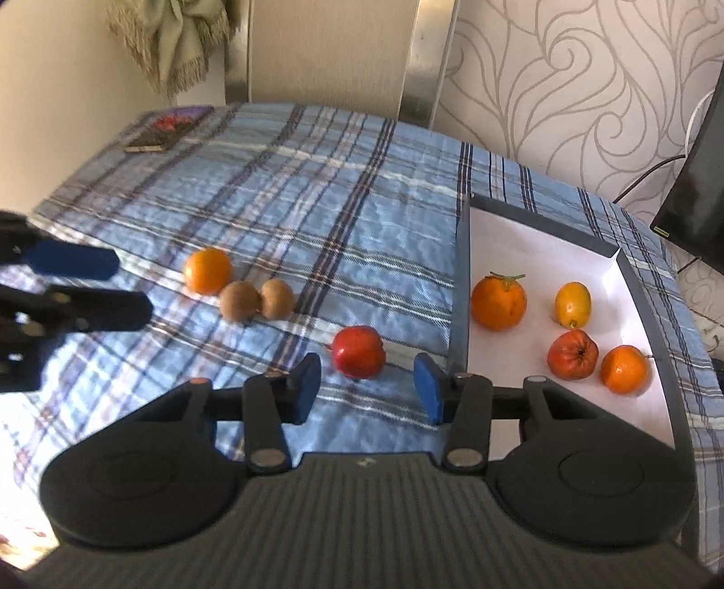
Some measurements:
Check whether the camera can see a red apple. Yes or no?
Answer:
yes
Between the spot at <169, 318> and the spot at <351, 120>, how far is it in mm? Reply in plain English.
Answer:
339 millimetres or so.
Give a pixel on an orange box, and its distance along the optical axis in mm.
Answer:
I can't spot any orange box.
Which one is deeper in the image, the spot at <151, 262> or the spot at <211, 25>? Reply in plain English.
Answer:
That's the spot at <211, 25>.
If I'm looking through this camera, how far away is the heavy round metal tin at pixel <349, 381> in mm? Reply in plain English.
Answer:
No heavy round metal tin in view, so I can't say.
